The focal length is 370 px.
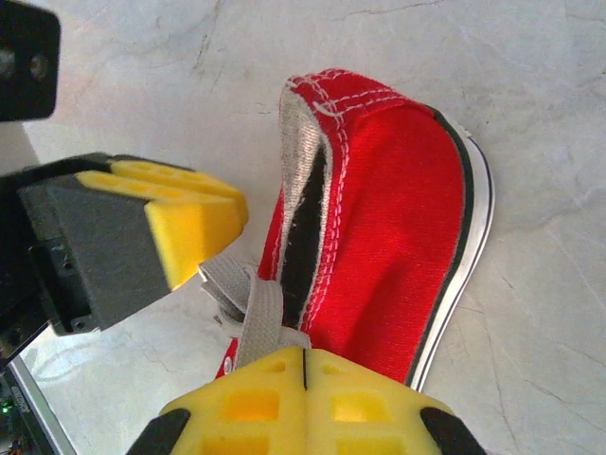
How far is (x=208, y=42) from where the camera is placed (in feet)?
0.728

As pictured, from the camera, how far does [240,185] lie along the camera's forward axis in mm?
206

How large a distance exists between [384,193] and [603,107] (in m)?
0.075

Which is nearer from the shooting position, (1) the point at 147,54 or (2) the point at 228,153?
(2) the point at 228,153

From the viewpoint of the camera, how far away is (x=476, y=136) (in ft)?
0.434

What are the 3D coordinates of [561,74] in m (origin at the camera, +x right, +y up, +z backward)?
(0.084, 0.049, -0.117)

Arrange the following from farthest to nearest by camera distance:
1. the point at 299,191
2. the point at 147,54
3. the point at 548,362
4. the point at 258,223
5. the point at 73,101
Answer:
the point at 73,101 → the point at 147,54 → the point at 258,223 → the point at 548,362 → the point at 299,191

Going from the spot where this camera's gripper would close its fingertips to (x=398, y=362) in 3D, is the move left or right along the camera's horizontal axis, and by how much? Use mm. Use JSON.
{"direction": "right", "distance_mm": 30}

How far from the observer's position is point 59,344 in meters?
0.367

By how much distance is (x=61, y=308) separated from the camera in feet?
0.480

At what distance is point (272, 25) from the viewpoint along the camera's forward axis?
19.1cm

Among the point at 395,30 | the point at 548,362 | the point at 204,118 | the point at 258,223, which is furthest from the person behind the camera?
the point at 204,118

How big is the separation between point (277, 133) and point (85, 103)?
23.0 cm

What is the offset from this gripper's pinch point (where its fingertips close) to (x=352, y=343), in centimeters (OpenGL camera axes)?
(1.6, -0.1, -2.5)

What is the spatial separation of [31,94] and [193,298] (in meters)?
0.136

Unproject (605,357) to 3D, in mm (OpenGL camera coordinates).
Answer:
(93, -39, -112)

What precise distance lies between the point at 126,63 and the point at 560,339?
0.314 m

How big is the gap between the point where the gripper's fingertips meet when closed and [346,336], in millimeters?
28

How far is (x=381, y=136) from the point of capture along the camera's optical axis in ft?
0.306

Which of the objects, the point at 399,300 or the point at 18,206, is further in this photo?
the point at 18,206

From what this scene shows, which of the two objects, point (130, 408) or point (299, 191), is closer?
point (299, 191)

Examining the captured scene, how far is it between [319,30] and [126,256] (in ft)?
0.431

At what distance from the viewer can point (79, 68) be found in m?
0.333

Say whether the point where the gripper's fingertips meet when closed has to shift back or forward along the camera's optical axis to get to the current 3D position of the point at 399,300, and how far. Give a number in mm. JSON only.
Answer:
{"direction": "forward", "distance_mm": 19}

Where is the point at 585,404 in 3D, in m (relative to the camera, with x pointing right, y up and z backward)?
(0.089, -0.054, -0.115)

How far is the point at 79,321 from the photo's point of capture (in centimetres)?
15.1

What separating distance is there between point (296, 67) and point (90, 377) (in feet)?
1.028
